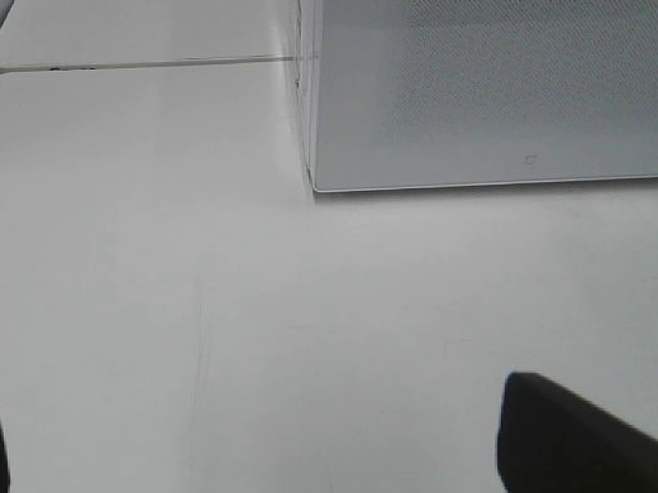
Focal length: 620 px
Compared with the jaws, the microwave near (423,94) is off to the right.
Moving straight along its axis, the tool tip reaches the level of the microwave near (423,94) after 37cm.
